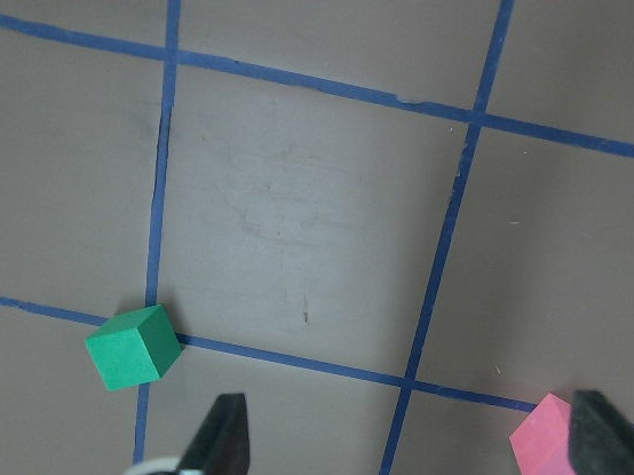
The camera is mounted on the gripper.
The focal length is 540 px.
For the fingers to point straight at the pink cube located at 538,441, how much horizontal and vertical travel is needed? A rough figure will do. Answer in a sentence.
The in-plane displacement between the gripper axis and the pink cube located at 538,441 amounts to 127mm right and 164mm down.

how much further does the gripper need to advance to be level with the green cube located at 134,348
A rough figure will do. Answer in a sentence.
Along the tool axis, the green cube located at 134,348 sits beyond the tool tip by 260mm.

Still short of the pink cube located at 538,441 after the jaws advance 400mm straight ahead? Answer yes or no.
no

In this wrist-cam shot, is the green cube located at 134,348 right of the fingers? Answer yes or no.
no

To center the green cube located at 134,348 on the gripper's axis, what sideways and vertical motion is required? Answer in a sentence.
In the gripper frame, pointing the fingers straight at the green cube located at 134,348 calls for a shift of 208mm left and 79mm down.

